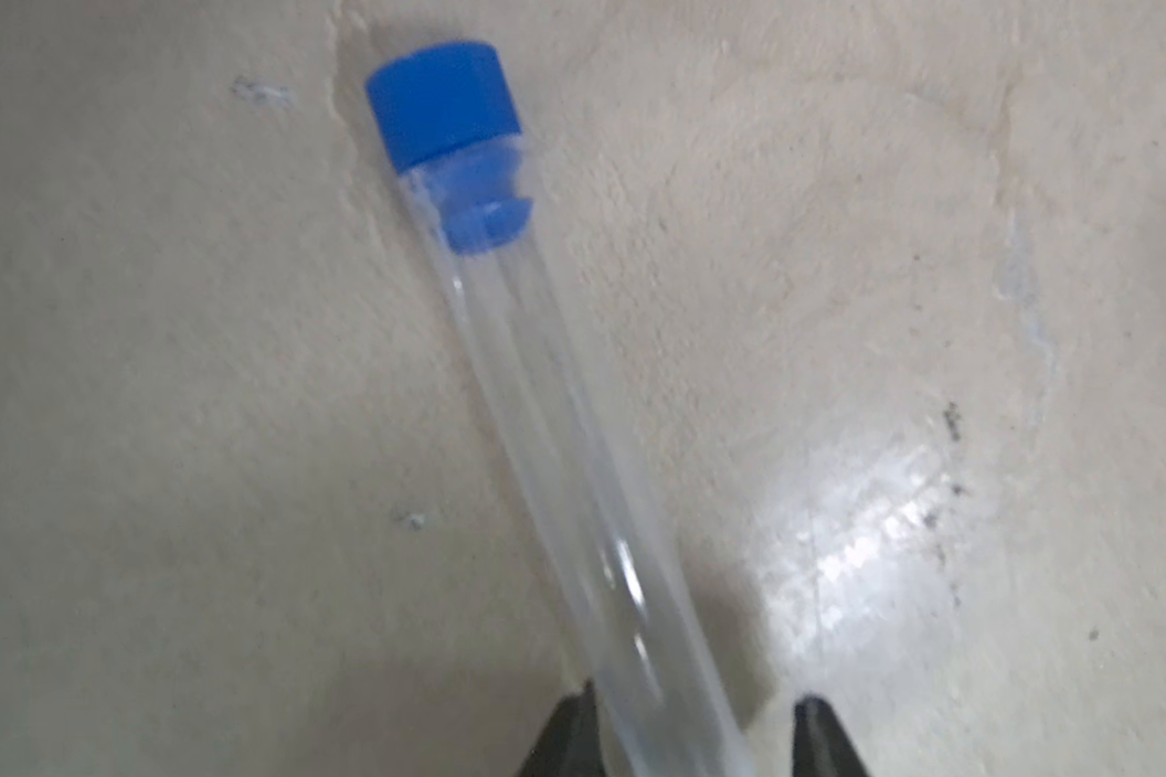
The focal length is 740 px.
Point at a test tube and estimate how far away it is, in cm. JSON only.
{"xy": [438, 97], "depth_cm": 8.2}
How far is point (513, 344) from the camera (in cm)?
9.8
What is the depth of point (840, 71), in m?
0.102
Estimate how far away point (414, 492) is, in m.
0.098
